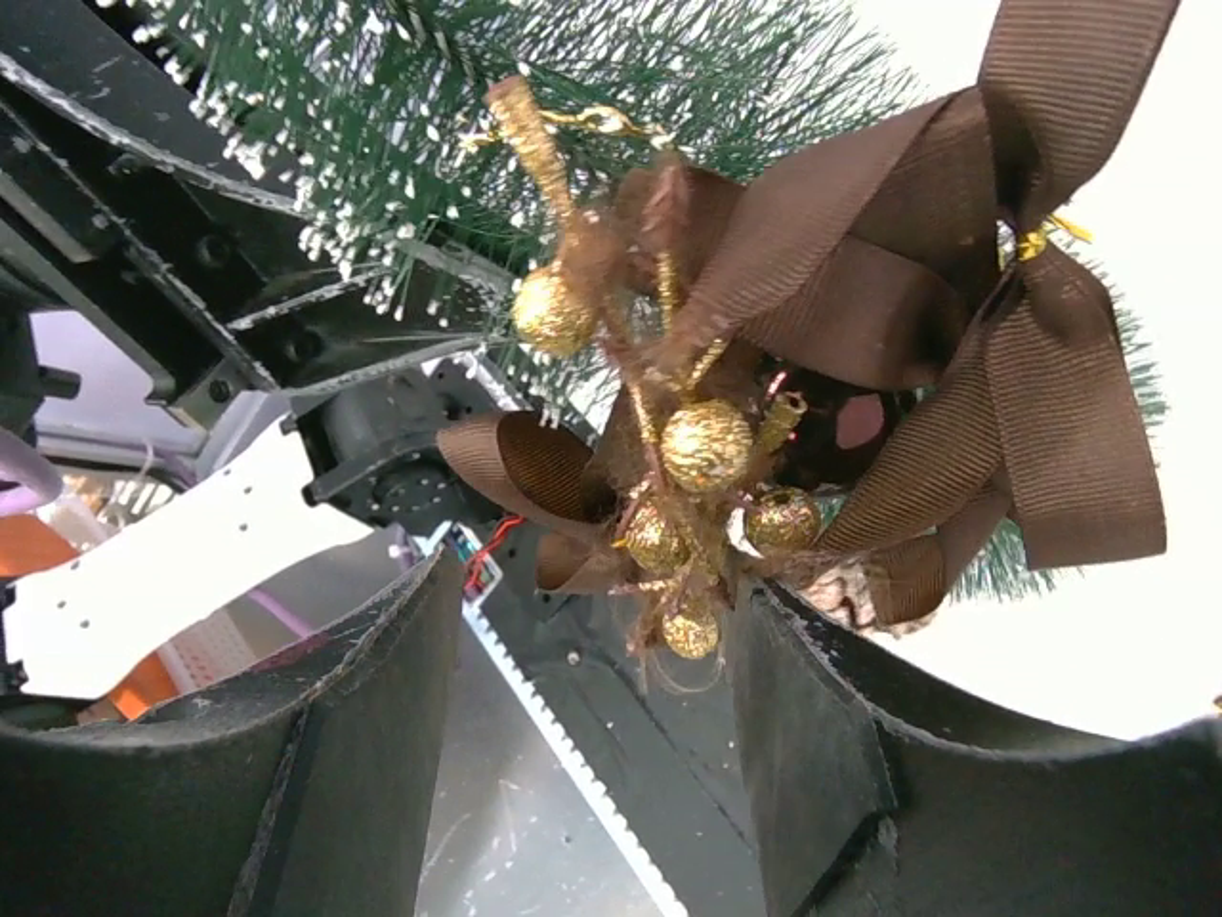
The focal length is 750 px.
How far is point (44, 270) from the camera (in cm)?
16.1
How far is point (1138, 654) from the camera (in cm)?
31.5
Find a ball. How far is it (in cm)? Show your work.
Location: (707, 438)
Edges: (661, 446), (751, 446)
Size in pixels = 751 − 661 = 90 px
Actual size ≈ 1.4 cm
Distance from the camera = focal length × actual size ÷ size in pixels = 750 × 1.4 ÷ 90 = 11.7 cm
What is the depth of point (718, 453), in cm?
11.7
